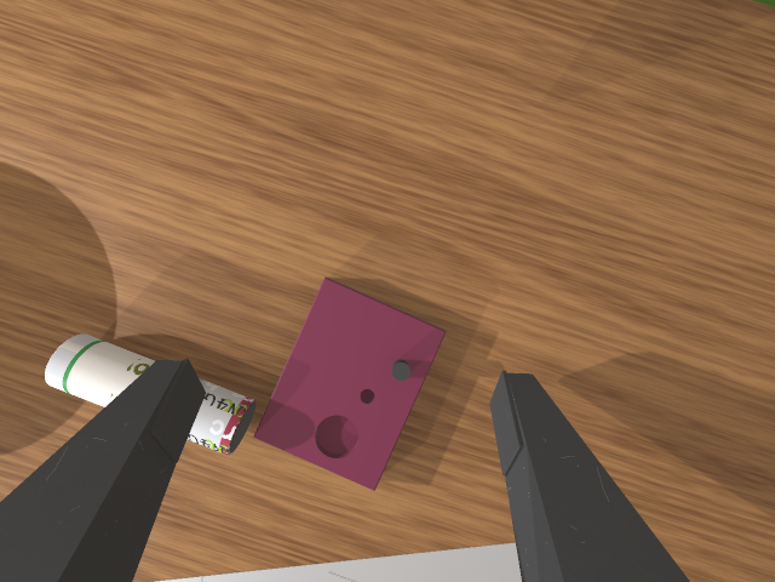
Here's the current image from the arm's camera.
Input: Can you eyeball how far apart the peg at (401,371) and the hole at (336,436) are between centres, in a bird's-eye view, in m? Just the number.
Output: 0.036
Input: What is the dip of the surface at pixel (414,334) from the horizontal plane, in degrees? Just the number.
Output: 0
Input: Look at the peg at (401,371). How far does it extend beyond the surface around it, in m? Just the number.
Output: 0.006
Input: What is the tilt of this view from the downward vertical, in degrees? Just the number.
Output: 1
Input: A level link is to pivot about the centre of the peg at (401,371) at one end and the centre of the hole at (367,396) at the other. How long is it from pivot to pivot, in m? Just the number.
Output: 0.017
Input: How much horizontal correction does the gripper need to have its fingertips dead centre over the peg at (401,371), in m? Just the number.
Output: 0.017
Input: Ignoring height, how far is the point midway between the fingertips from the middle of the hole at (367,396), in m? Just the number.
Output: 0.017
